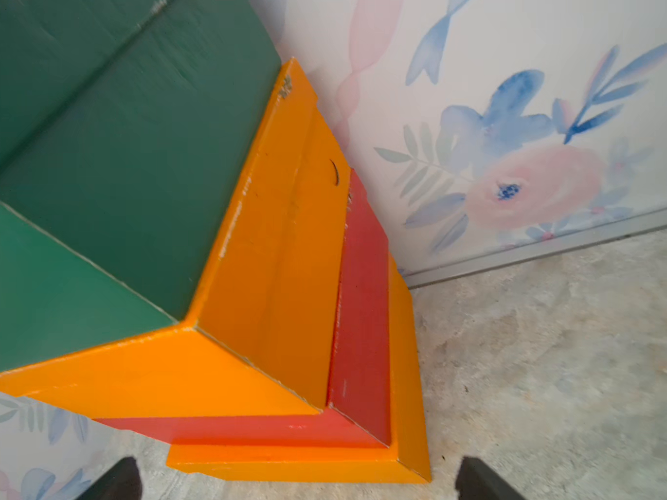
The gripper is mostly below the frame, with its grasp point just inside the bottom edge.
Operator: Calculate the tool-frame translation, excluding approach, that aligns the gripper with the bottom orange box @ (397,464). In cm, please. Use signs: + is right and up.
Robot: (8.3, -18.5)
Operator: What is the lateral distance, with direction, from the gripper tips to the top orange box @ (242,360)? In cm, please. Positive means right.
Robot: -3.5
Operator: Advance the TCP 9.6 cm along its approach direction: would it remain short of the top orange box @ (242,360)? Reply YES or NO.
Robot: NO
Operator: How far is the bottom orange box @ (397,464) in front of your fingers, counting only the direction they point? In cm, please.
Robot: 14.4
